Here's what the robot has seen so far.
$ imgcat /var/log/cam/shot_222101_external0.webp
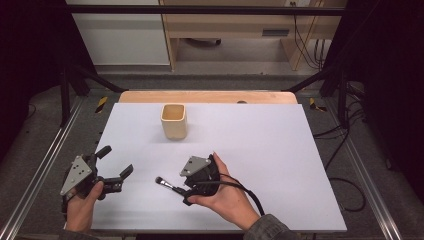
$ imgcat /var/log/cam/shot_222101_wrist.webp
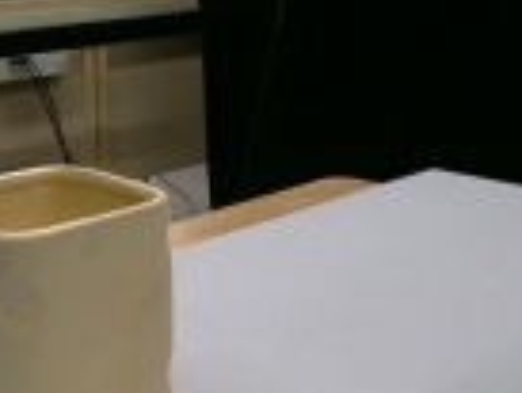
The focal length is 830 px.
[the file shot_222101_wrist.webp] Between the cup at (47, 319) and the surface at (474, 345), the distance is 25.4 cm.
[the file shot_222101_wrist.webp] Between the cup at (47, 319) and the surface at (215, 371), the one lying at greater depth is the surface at (215, 371).
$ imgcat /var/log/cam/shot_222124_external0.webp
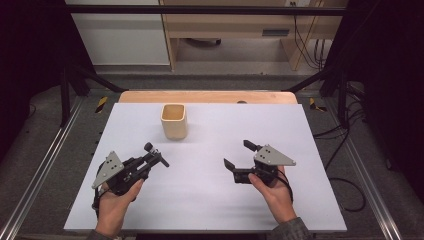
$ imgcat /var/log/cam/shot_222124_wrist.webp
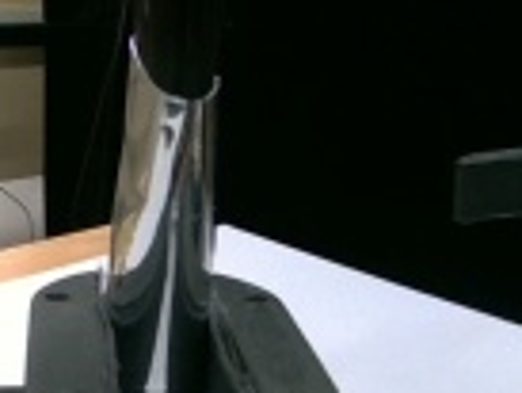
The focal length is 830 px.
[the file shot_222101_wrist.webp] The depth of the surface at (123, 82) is 183.1 cm.
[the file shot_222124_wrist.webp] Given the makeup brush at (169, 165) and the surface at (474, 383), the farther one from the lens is the surface at (474, 383).
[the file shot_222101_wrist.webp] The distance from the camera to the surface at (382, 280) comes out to 54.0 cm.
